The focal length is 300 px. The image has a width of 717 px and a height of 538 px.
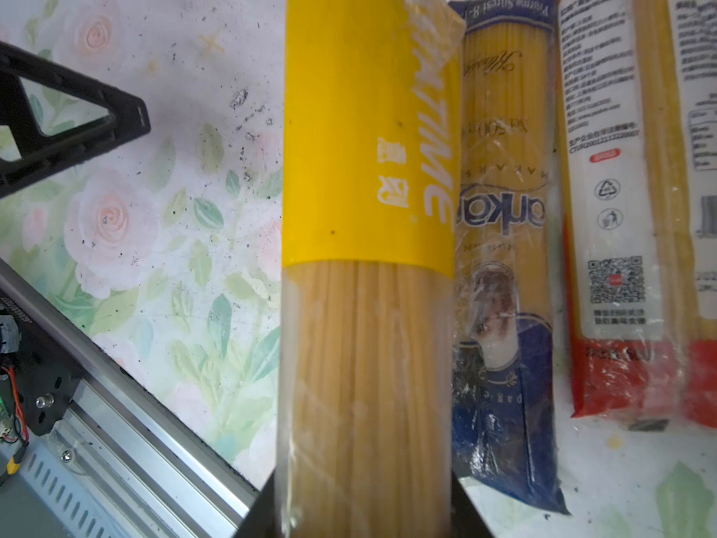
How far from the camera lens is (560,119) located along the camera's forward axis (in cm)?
18.6

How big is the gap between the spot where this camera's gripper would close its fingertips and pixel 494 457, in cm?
10.7

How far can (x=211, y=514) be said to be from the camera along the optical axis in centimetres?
23.6

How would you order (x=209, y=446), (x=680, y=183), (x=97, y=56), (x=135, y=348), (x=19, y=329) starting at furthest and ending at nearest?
(x=97, y=56) > (x=19, y=329) > (x=135, y=348) > (x=209, y=446) > (x=680, y=183)

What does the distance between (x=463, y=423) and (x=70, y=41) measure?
48.6 centimetres

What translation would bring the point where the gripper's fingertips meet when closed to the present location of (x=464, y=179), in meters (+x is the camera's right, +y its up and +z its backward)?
(0.063, 0.104, -0.089)

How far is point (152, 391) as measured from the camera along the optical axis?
25.9cm

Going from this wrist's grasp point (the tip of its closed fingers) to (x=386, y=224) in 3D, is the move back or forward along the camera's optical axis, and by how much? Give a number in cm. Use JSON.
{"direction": "back", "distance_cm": 1.8}

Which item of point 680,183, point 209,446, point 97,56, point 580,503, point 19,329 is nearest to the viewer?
point 680,183

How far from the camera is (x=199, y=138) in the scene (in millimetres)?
271

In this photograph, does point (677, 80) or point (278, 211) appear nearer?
point (677, 80)

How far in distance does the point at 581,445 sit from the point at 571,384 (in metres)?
0.04

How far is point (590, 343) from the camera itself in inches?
6.52

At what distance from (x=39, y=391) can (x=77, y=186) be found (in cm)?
18.5

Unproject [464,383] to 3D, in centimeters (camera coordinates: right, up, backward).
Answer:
(6.1, -6.2, -16.9)

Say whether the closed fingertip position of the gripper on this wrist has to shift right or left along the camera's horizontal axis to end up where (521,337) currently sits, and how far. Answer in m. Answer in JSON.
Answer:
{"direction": "right", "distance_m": 0.090}

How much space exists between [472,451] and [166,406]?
246 millimetres

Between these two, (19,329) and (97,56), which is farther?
(97,56)

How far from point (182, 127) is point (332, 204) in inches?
10.70

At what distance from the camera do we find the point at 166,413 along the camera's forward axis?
0.26 meters

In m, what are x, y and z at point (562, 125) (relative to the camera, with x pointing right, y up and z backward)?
(0.123, 0.080, -0.185)

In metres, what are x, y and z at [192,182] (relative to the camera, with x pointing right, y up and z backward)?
(-0.144, 0.070, -0.268)

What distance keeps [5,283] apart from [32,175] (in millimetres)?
278

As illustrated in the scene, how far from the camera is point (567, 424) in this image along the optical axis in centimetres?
18.1

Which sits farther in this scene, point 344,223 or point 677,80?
point 677,80

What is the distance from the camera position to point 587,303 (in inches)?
6.62

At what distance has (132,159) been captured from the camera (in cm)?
28.7
